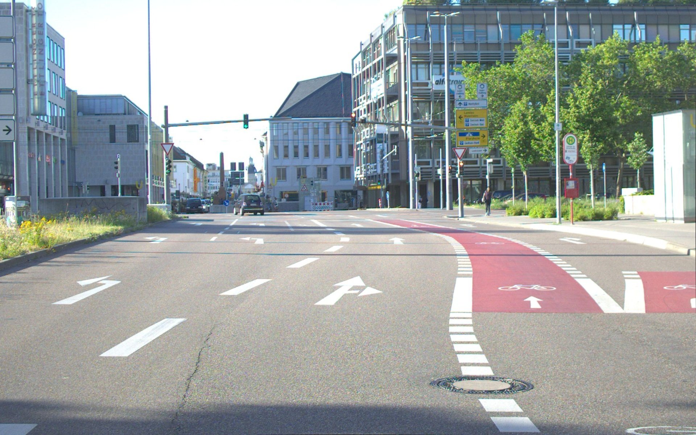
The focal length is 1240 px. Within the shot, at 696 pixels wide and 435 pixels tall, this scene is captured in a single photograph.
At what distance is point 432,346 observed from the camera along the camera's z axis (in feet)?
38.5

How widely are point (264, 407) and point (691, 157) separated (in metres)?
40.3

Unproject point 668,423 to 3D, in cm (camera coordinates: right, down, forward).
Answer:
(212, 137, 816)

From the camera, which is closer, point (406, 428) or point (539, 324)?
point (406, 428)

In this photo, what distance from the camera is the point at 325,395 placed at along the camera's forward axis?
9.02 m

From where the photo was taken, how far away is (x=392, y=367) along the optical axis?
10430 millimetres

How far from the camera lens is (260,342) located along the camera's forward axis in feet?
38.8

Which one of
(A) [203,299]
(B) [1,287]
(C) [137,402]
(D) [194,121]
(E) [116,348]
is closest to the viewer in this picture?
(C) [137,402]

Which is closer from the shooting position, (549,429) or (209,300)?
(549,429)

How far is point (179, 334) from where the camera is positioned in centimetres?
1247

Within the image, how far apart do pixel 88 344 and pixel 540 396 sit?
454 centimetres

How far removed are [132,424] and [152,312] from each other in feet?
21.5

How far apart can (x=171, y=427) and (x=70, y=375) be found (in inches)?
93.4

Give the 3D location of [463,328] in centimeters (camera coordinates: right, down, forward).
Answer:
(123, 120, 1302)

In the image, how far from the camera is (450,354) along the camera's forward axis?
1118 centimetres

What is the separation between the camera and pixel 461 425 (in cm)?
799

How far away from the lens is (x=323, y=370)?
34.0 ft

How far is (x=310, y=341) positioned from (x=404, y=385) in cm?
259

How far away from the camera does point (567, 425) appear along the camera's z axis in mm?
8035

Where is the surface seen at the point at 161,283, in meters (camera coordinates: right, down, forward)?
(-2.73, 1.04, 18.42)

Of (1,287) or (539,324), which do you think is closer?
(539,324)

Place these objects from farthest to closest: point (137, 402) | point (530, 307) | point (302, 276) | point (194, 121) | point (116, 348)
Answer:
point (194, 121)
point (302, 276)
point (530, 307)
point (116, 348)
point (137, 402)

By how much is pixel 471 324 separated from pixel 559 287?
4645 mm
